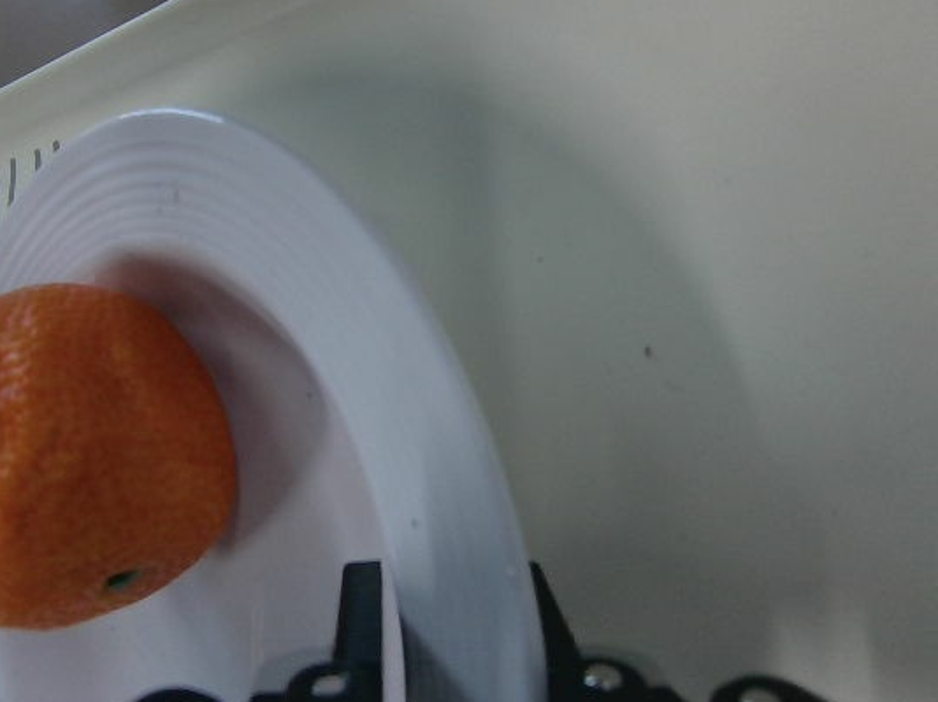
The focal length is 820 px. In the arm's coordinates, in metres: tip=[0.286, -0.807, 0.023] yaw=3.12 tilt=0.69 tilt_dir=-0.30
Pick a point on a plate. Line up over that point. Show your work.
Plate: at (171, 206)
Where the gripper would land: (439, 613)
Offset right in the image ~ -0.048 m
Offset up in the image ~ 0.083 m
Image right, in the arm's axes = (cos(yaw), sin(yaw)) = (cos(3.12), sin(3.12)) = (-1.000, 0.022)
Image up, in the arm's axes = (-sin(yaw), cos(yaw)) = (-0.022, -1.000)
Move = offset right * image right + offset up * image up = -0.048 * (-1.000, 0.022) + 0.083 * (-0.022, -1.000) = (0.046, -0.084) m
Goal = tip + move = (0.286, -0.807) + (0.046, -0.084) = (0.332, -0.891) m
Length of the move = sqrt(0.046**2 + (-0.084)**2) = 0.096 m
Lined up to begin with (within 0.02 m)? 0.096 >= 0.02, so no
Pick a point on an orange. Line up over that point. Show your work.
Orange: at (62, 434)
Where the gripper would land: (439, 613)
Offset right in the image ~ -0.068 m
Offset up in the image ~ 0.036 m
Image right, in the arm's axes = (cos(yaw), sin(yaw)) = (cos(3.12), sin(3.12)) = (-1.000, 0.022)
Image up, in the arm's axes = (-sin(yaw), cos(yaw)) = (-0.022, -1.000)
Move = offset right * image right + offset up * image up = -0.068 * (-1.000, 0.022) + 0.036 * (-0.022, -1.000) = (0.067, -0.037) m
Goal = tip + move = (0.286, -0.807) + (0.067, -0.037) = (0.353, -0.844) m
Length of the move = sqrt(0.067**2 + (-0.037)**2) = 0.077 m
Lined up to begin with (within 0.02 m)? 0.077 >= 0.02, so no
